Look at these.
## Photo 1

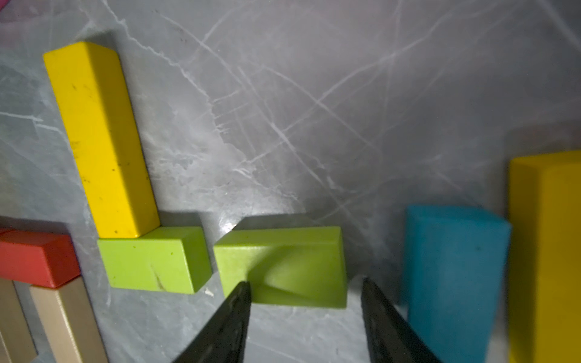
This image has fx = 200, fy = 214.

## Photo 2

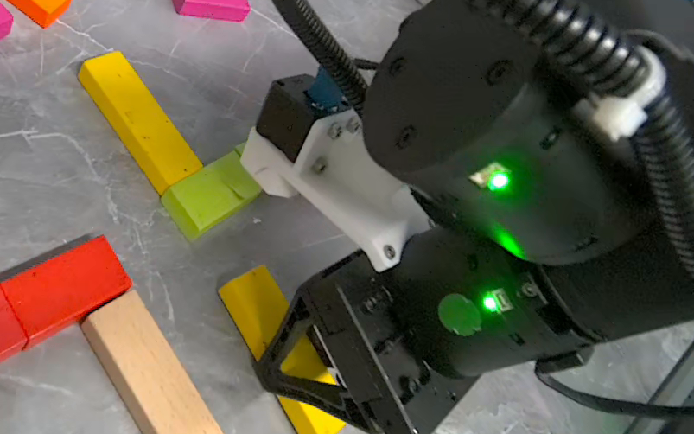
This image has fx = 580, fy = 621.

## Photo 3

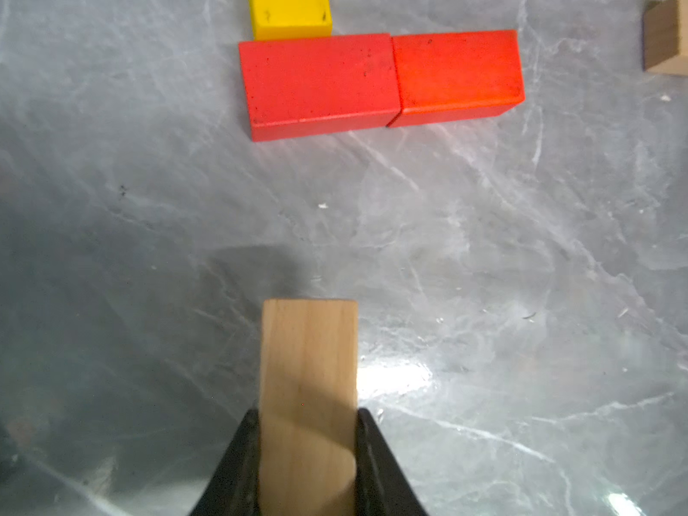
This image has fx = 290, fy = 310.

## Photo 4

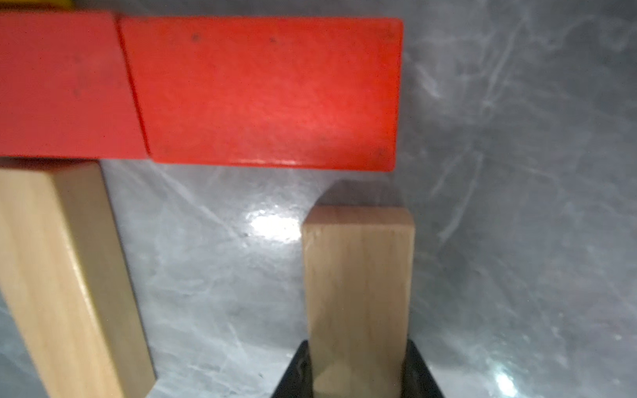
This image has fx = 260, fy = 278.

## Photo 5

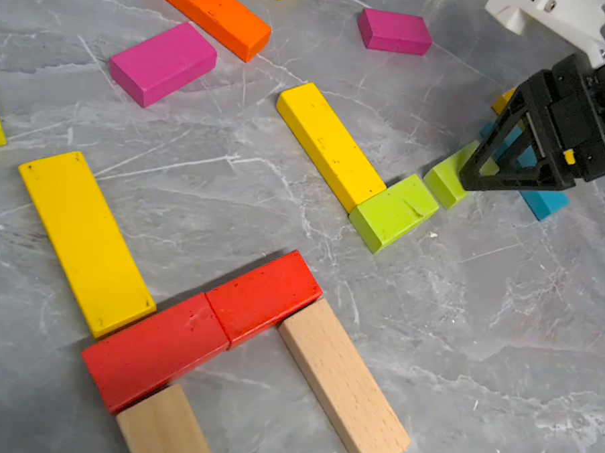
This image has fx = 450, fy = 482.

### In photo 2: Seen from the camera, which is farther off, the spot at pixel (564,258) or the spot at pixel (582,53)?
spot at pixel (564,258)

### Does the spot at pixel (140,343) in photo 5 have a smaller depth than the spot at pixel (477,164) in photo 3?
no

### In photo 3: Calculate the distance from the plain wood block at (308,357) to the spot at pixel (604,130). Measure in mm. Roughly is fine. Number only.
191

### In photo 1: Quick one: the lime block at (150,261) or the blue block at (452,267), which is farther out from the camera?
lime block

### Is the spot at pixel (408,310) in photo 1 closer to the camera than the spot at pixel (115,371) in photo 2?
yes

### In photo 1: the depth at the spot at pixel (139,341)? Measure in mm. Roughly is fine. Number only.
151

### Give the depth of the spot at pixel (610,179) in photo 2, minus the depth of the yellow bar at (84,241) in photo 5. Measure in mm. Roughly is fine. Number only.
-70

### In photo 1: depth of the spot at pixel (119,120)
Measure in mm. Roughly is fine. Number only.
104

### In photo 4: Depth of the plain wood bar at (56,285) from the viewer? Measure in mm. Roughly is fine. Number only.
88

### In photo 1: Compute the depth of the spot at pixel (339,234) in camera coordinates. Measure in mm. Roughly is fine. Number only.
86

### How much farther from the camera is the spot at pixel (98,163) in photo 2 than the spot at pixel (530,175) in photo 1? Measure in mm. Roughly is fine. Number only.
242

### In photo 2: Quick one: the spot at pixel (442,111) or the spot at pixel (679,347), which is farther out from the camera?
spot at pixel (679,347)

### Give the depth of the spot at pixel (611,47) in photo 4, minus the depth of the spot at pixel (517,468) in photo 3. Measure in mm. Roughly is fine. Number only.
-95

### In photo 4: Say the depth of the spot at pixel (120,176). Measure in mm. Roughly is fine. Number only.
90

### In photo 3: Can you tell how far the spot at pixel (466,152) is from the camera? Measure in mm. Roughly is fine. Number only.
143

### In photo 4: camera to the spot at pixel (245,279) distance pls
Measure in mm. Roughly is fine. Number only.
95

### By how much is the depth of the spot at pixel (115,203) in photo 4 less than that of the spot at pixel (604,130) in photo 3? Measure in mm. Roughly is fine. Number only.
75

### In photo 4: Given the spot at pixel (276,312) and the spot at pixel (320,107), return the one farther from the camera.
spot at pixel (276,312)

